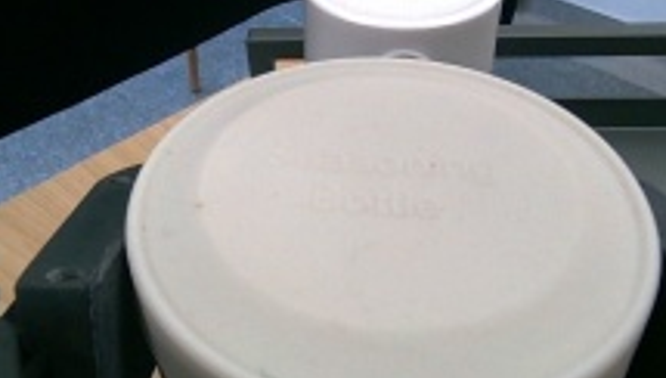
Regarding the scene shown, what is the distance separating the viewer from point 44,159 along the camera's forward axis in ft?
4.775

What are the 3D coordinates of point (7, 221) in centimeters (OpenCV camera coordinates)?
(-21.8, 2.2, 44.3)

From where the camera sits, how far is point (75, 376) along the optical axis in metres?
0.068

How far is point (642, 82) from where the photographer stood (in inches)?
70.45

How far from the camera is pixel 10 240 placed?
0.429 m

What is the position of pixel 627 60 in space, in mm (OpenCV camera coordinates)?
(794, -349, 1843)

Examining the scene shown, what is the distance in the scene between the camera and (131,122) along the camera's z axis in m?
1.563

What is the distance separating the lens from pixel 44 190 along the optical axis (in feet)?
1.528

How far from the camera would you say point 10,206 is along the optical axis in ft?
1.493

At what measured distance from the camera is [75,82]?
3.964ft

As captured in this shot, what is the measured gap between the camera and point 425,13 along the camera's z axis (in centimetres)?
16.5

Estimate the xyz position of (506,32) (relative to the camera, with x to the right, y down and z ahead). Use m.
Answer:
(0.079, -0.071, 0.309)
